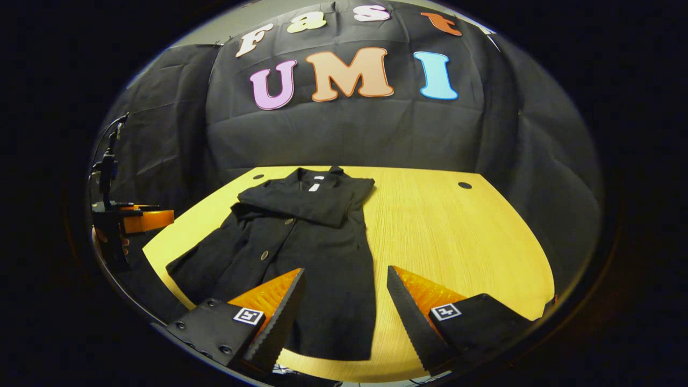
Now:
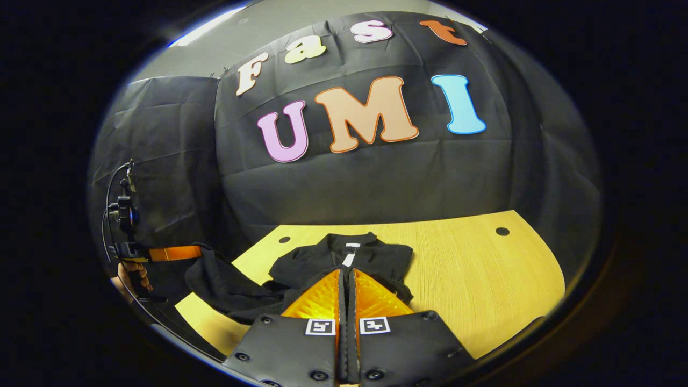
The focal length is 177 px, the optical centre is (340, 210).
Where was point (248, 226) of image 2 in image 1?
[225, 170]
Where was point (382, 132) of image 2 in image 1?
[360, 88]
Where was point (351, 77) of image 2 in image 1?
[342, 45]
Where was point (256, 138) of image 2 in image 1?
[246, 90]
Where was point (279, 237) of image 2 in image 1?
[254, 175]
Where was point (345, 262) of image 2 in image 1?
[311, 189]
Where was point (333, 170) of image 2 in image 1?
[312, 117]
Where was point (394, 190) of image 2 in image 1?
[364, 137]
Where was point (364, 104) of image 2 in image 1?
[348, 65]
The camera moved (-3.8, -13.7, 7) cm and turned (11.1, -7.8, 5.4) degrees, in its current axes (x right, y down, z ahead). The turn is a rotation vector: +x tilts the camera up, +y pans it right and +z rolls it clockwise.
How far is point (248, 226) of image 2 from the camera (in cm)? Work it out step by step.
Match in image 1: (225, 170)
Lens distortion: too large to triangulate
Depth ≈ 109.1 cm
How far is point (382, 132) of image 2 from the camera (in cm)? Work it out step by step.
Match in image 1: (360, 88)
Lens distortion: too large to triangulate
Depth ≈ 58.4 cm
